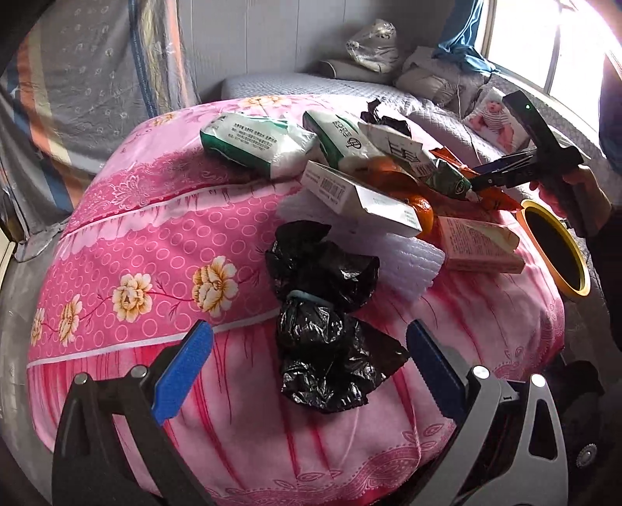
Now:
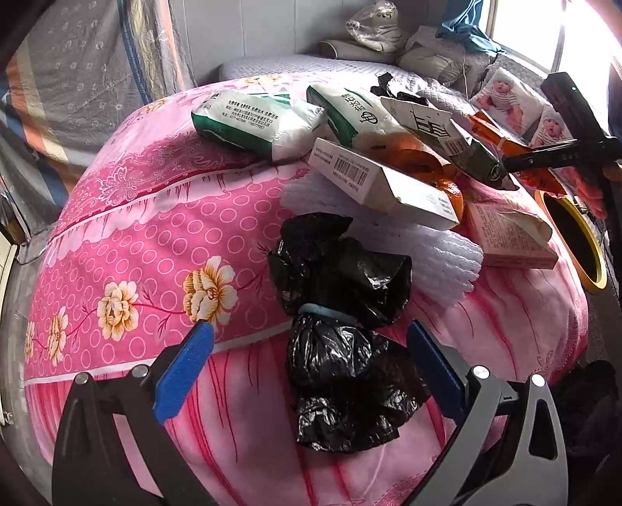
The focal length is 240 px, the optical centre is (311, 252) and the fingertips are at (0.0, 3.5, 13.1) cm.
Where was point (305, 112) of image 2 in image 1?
[300, 137]
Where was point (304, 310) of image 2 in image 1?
[291, 295]
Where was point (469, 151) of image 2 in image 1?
[437, 172]
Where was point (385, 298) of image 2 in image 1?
[356, 289]
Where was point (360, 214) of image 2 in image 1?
[340, 224]
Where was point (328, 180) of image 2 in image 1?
[315, 196]
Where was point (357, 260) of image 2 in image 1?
[333, 258]
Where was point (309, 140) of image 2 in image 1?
[302, 162]
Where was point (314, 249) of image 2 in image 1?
[301, 248]
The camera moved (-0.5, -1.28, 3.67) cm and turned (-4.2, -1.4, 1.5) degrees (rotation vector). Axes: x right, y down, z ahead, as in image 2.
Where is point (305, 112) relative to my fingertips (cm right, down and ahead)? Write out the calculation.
In image 1: (300, 137)
Lens distortion: too large to triangulate
Depth by eye: about 21.4 cm
Right of the camera: about -0.6 cm
Down from the camera: about -14.3 cm
Offset = (right, down, depth) - fingertips = (-0.6, -14.3, 21.4) - (0.0, 3.5, 13.1) = (-0.6, -17.8, 8.3) cm
If I closed now, would that point be between the fingertips? no
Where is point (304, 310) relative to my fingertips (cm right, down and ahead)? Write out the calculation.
In image 1: (291, 295)
Lens distortion: small
Without the rotation = (291, 295) rotated by (4.2, 1.4, -1.5) degrees = (298, 277)
Disparity in y = 277 - 310 = -33 px
Pixels from centre = 277 - 252 = 25 px
Depth = (focal length * move down - pixels from centre * move ahead) / disparity = (240 * (-1.28) - 25 * 3.67) / (-33) = (-307.2 - 91.75) / (-33) = -398.95 / (-33) = 12.1 cm
Right of the camera = (x - centre x) * depth / focal length = (304 - 311) * 12.1 / 240 = -0.4 cm
Down from the camera = (y - centre y) * depth / focal length = (310 - 252) * 12.1 / 240 = 2.9 cm
Offset = (right, down, depth) - fingertips = (-0.4, 2.9, 12.1) - (0.0, 3.5, 13.1) = (-0.4, -0.6, -1.0) cm
If I closed now, would that point be between the fingertips? yes
